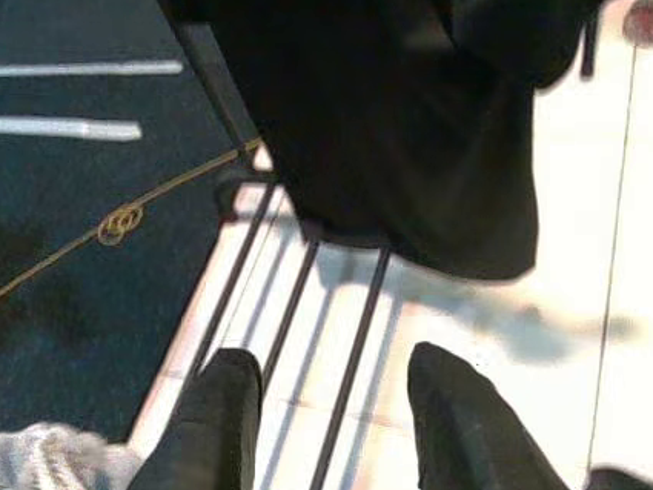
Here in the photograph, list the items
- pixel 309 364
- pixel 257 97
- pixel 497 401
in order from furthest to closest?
pixel 309 364 > pixel 257 97 > pixel 497 401

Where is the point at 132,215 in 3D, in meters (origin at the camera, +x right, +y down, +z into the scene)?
(-0.366, -0.055, 1.153)

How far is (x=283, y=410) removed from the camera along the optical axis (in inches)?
35.49

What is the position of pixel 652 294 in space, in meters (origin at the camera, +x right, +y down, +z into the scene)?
(0.483, 0.075, 0.950)

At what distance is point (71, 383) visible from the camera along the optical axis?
96.6 centimetres

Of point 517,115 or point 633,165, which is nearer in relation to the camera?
point 517,115

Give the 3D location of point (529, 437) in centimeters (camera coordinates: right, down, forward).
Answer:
(2.5, 2.4, 7.8)

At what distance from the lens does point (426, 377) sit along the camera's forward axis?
0.295 feet

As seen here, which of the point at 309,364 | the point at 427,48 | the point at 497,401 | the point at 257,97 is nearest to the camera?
the point at 497,401

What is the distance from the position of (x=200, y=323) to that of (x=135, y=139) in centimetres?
47.8

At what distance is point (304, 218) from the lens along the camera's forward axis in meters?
0.902

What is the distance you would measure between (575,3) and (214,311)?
0.700 metres

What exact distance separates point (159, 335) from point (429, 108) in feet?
1.955

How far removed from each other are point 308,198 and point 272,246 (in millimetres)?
231

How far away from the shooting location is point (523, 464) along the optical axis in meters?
0.071

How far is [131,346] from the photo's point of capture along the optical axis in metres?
0.988

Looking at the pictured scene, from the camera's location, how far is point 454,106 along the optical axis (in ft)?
1.985

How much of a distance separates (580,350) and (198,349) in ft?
1.876

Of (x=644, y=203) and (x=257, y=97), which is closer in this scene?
(x=257, y=97)

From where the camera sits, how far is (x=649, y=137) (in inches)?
44.13

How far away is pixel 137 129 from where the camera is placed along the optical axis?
128.3 cm

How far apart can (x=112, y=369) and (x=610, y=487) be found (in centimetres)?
72.9

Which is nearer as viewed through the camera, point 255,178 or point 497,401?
point 497,401
